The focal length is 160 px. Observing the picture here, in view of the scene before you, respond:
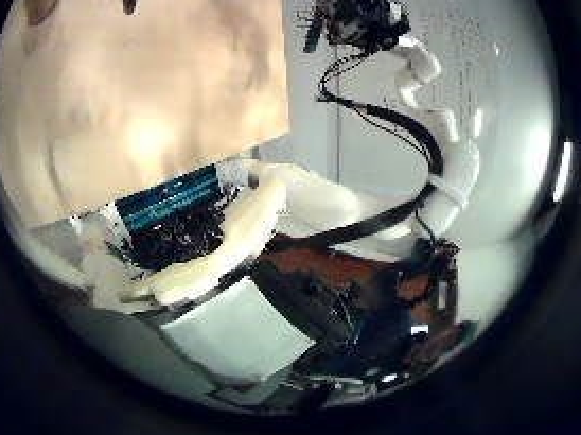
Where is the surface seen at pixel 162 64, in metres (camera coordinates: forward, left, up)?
(0.168, 0.291, 0.278)

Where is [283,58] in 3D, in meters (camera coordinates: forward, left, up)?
(0.471, 0.023, 0.687)

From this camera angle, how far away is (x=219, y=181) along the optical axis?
0.514m

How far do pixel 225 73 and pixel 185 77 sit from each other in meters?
0.139

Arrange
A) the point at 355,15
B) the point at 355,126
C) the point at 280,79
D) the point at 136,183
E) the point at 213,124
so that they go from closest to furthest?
the point at 355,15
the point at 136,183
the point at 213,124
the point at 280,79
the point at 355,126

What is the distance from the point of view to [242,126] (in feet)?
1.503

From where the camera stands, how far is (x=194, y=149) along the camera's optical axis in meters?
0.354

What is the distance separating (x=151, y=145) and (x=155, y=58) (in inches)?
7.87

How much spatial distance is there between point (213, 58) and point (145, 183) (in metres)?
0.378

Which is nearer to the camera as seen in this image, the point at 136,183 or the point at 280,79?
the point at 136,183

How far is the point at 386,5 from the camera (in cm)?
8.8

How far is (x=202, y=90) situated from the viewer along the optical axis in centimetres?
28.2

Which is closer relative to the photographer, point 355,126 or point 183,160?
point 183,160

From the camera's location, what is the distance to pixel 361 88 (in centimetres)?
77.7

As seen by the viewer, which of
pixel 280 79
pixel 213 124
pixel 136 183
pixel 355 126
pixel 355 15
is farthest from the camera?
pixel 355 126

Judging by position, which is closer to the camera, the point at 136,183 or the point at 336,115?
the point at 136,183

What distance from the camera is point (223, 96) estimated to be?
34.4cm

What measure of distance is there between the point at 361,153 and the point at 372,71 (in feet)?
1.960

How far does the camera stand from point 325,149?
46.67 inches

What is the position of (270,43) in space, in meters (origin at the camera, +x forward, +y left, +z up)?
(0.371, 0.075, 0.665)

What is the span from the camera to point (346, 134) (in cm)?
104.0

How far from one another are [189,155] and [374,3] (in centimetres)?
56.7

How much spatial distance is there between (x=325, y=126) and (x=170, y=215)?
3.667 feet
